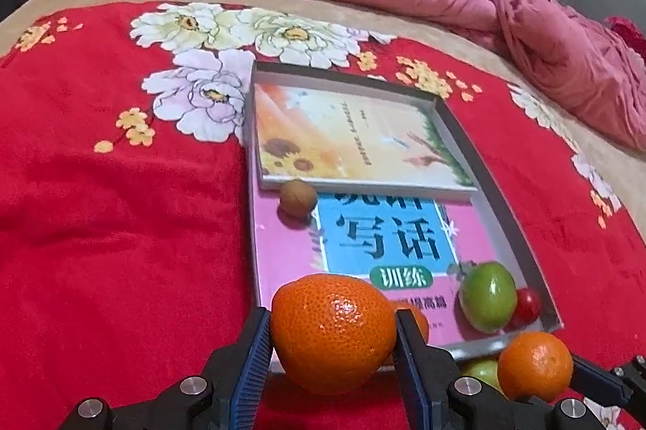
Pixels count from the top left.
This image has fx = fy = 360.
1. To pick up the small brown fruit at column 298, row 196, how wide is it across?
A. 2.6 cm
B. 8.3 cm
C. 4.7 cm
D. 14.6 cm
A
2. Q: distance between the green fruit at column 488, row 290 and the small brown fruit at column 298, row 196?
A. 14.6 cm
B. 29.3 cm
C. 7.2 cm
A
